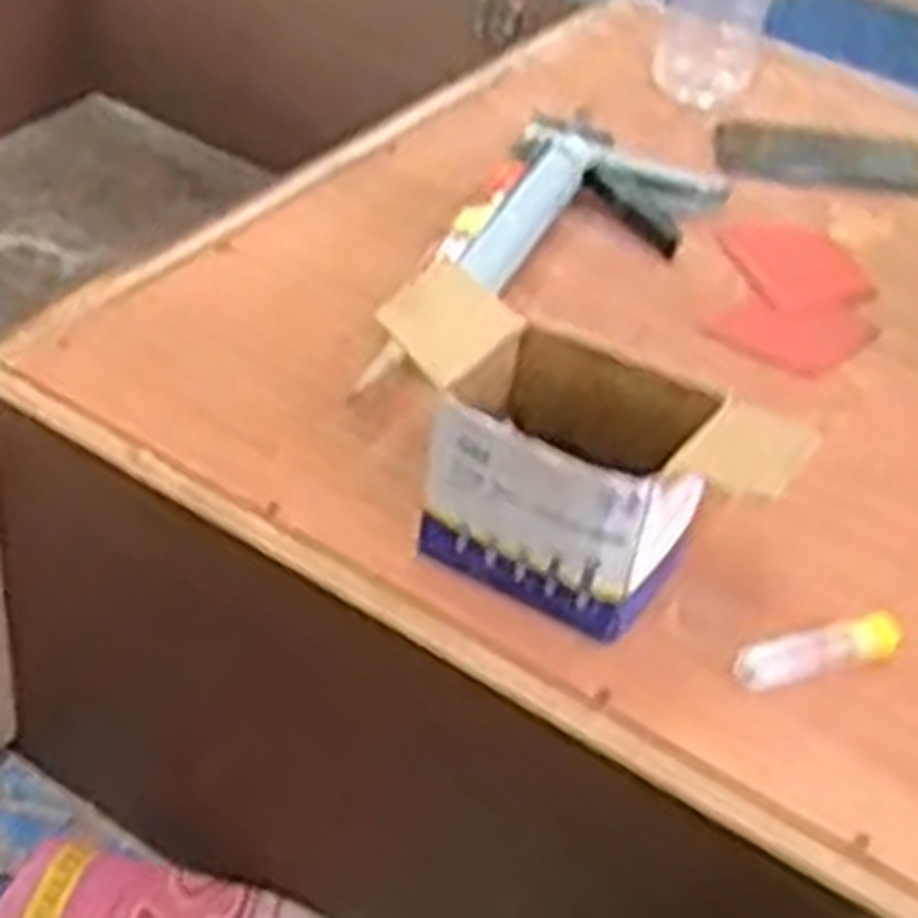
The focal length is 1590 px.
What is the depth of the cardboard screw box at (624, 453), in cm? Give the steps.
Endpoints: (380, 310), (781, 495)
Real size ≈ 23.4 cm
Apparent size = √((781 − 380)² + (495 − 310)²) = 442 px
Distance from the camera = focal length × real size ÷ apparent size = 1590 × 23.4 ÷ 442 = 84.2 cm
